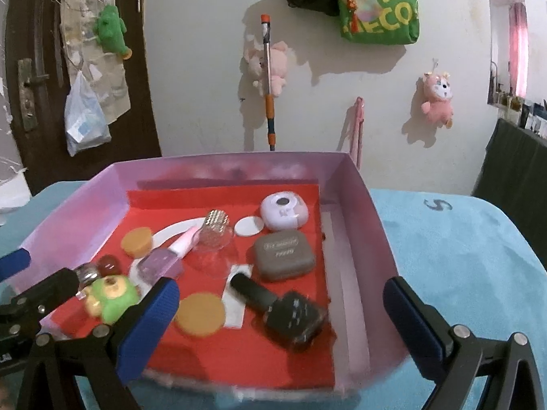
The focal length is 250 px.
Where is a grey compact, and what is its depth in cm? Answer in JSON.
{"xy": [284, 255], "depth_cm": 20.1}
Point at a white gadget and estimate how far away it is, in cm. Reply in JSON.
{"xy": [284, 211], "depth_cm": 24.4}
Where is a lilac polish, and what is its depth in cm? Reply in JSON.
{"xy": [163, 261], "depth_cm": 19.7}
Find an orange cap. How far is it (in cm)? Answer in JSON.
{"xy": [137, 243], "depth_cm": 22.6}
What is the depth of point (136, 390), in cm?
11.5
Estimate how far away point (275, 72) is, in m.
0.896
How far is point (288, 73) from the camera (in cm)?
97.7
